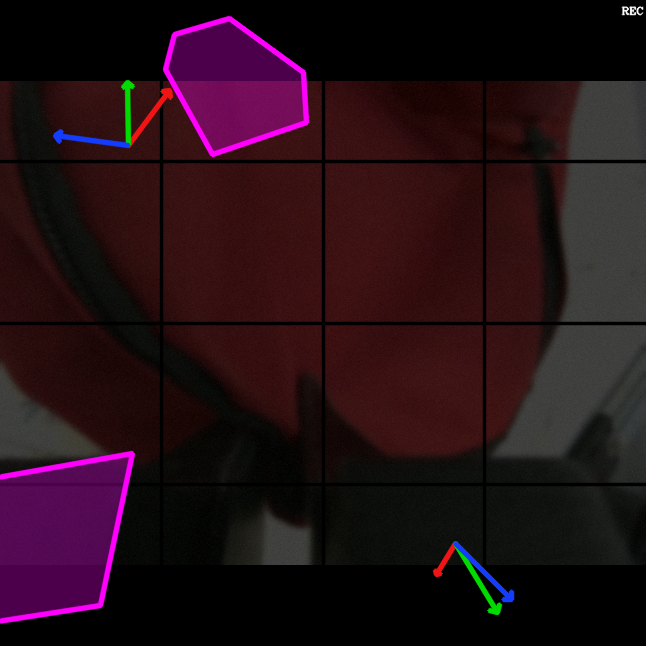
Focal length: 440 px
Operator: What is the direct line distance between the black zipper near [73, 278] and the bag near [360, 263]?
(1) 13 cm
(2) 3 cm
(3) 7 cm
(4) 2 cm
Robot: (1) 13 cm
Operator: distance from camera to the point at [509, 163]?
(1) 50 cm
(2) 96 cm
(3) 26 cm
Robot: (3) 26 cm
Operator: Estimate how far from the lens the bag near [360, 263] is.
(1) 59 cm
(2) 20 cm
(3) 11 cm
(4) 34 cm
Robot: (2) 20 cm
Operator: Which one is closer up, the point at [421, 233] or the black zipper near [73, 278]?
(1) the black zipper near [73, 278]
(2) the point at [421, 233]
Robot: (1) the black zipper near [73, 278]
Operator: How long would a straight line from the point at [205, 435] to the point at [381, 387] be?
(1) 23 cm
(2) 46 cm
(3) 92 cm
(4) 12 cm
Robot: (4) 12 cm
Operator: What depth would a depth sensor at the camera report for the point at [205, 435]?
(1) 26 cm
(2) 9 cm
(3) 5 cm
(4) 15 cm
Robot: (2) 9 cm
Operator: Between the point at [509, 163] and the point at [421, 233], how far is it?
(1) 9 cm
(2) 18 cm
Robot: (1) 9 cm
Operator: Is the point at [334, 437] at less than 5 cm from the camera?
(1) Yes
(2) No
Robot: (2) No
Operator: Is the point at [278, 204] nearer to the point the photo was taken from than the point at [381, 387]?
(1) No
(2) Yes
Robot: (2) Yes
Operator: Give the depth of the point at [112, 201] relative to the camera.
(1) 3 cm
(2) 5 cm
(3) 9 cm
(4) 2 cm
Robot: (3) 9 cm
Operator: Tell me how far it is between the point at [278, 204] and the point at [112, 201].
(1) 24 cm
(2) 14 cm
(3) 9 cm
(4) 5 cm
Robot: (3) 9 cm
